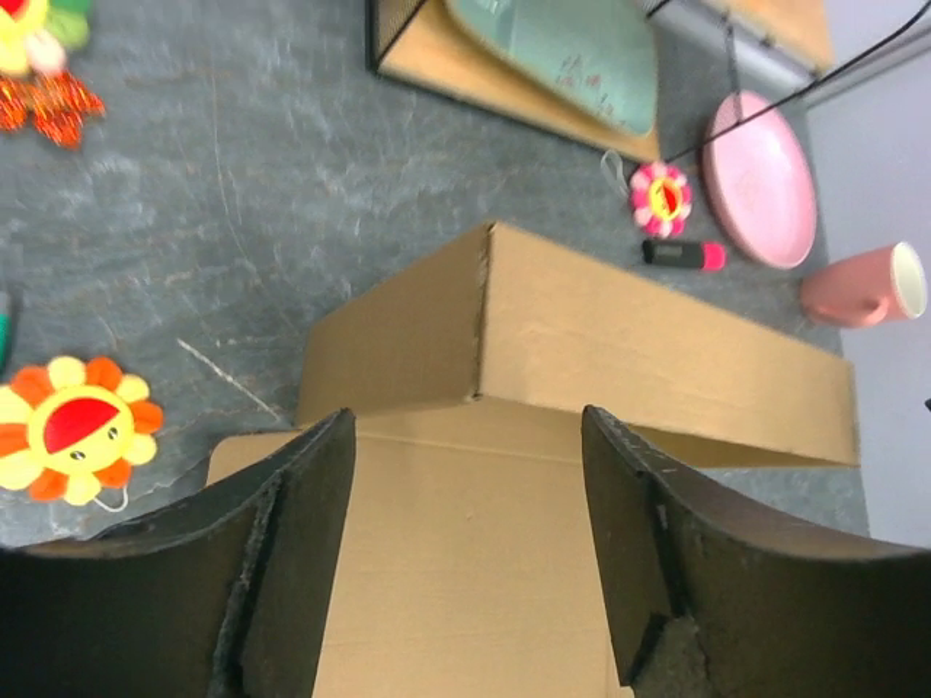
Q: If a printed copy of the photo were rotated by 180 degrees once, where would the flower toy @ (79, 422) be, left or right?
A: Right.
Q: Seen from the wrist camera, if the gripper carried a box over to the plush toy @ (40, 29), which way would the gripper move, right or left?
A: Left.
